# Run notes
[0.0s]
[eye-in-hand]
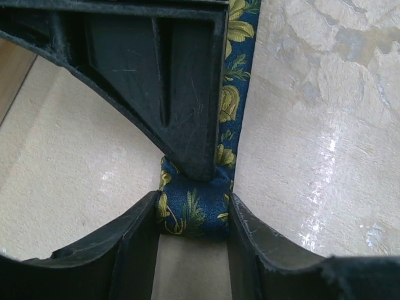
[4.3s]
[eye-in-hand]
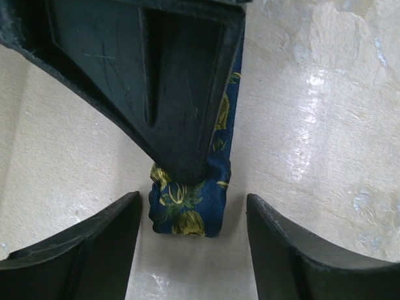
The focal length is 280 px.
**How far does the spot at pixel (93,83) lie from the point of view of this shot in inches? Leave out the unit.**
3.6

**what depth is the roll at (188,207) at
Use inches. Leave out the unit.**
5.2

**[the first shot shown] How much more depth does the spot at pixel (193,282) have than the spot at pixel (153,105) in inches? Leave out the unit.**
1.3

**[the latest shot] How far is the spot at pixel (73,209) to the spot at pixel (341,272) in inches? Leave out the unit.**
5.7

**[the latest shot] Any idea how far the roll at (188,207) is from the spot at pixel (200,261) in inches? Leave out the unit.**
1.6

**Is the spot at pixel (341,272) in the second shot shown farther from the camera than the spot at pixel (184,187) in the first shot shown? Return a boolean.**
false

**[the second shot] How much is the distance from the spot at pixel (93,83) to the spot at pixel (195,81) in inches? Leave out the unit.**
1.4

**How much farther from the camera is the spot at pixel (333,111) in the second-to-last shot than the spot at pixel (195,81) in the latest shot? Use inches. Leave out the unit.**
3.3

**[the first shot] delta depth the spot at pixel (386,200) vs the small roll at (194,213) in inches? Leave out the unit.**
0.8

